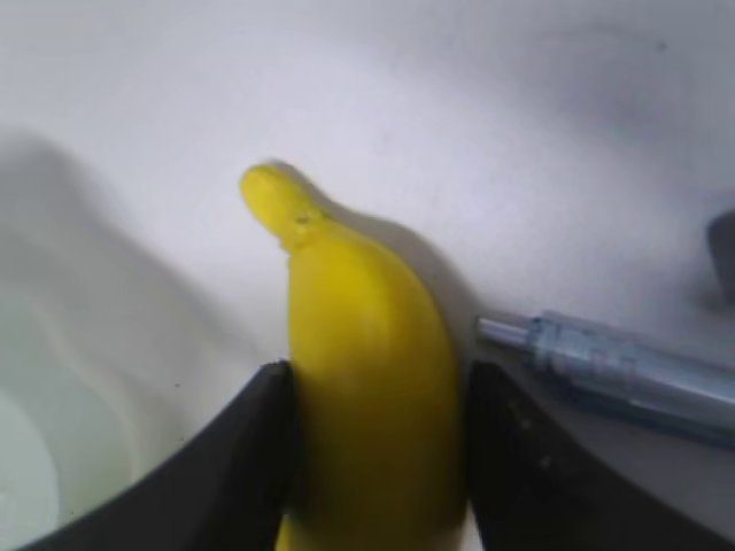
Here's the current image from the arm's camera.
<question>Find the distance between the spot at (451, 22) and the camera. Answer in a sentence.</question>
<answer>The spot at (451, 22) lies at roughly 4.4 inches from the camera.</answer>
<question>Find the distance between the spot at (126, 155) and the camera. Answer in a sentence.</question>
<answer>The spot at (126, 155) lies at roughly 5.9 inches from the camera.</answer>
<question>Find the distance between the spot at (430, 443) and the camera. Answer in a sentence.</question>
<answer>The spot at (430, 443) lies at roughly 4.0 inches from the camera.</answer>
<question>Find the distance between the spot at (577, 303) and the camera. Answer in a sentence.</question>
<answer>The spot at (577, 303) lies at roughly 4.3 inches from the camera.</answer>
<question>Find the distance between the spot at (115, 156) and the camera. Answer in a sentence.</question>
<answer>The spot at (115, 156) lies at roughly 6.0 inches from the camera.</answer>
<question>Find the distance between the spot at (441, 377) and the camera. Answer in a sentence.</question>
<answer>The spot at (441, 377) lies at roughly 4.2 inches from the camera.</answer>
